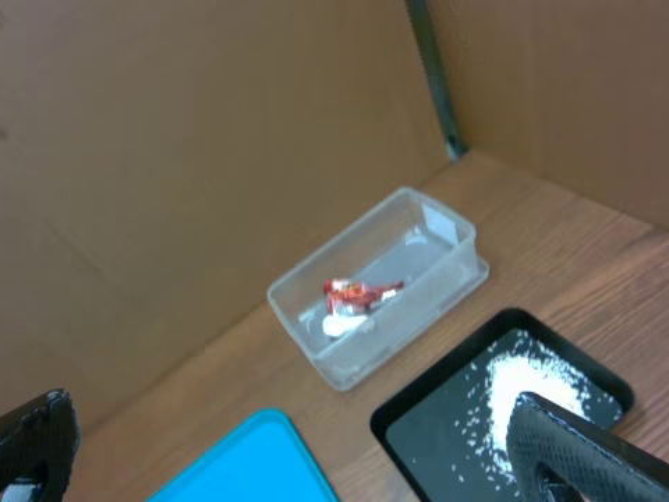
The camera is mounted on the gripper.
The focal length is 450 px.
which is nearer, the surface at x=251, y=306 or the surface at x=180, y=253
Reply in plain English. The surface at x=180, y=253 is nearer.
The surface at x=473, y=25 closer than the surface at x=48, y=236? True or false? False
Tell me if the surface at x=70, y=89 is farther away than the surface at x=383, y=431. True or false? False
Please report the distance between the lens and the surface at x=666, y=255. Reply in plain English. Around 672 mm.
